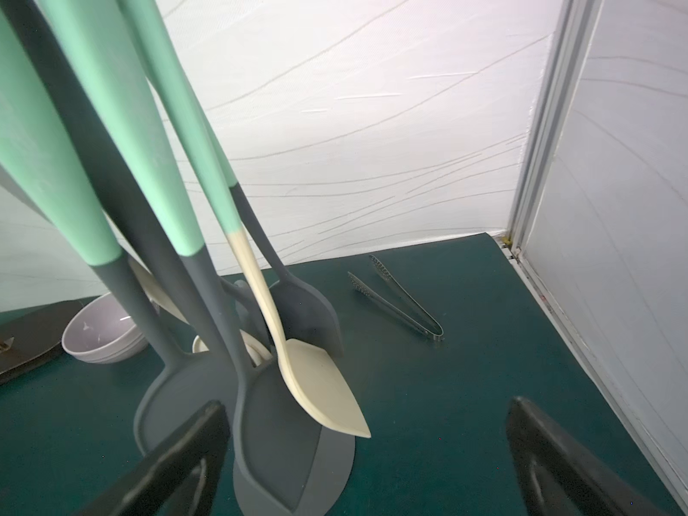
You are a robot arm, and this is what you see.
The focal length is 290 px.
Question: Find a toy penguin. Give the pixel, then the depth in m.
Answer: Not in view

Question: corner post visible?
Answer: Yes

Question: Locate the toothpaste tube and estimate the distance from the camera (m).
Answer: No toothpaste tube in this image

